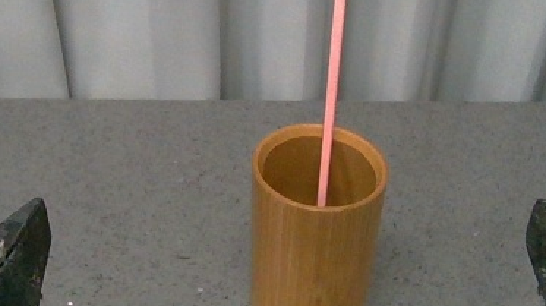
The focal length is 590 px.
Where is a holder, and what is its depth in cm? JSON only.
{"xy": [319, 258], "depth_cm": 34.0}
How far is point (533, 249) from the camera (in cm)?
9.8
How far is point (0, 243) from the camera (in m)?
0.084
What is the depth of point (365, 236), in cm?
34.2
